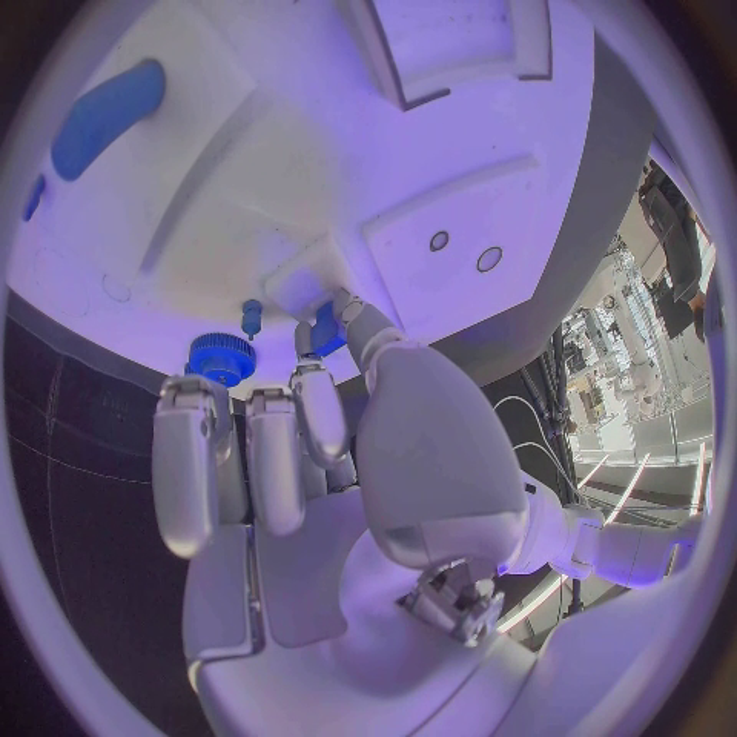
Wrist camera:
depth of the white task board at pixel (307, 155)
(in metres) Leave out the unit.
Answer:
0.071
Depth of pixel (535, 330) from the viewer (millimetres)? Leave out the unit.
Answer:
298
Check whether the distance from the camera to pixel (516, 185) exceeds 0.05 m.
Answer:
yes
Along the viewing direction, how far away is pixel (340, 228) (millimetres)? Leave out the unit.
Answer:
105
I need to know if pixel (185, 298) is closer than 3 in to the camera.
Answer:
no
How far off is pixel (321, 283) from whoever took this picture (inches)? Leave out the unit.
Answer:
5.0
